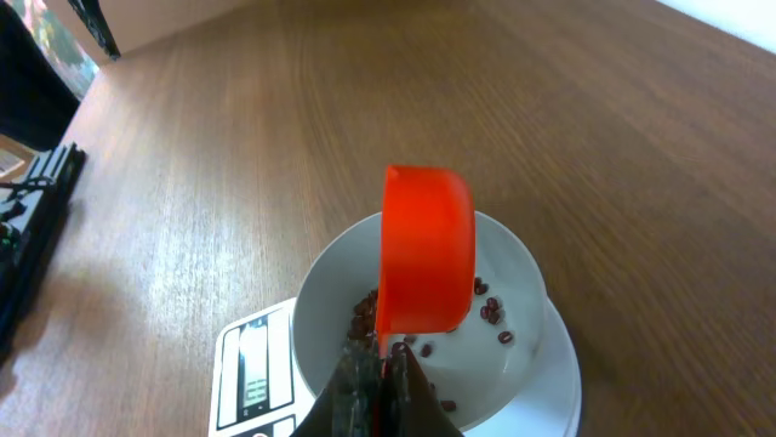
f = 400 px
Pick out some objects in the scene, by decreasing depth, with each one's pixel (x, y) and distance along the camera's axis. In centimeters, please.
1. white kitchen scale: [258, 389]; 24.8 cm
2. white bowl: [480, 367]; 19.9 cm

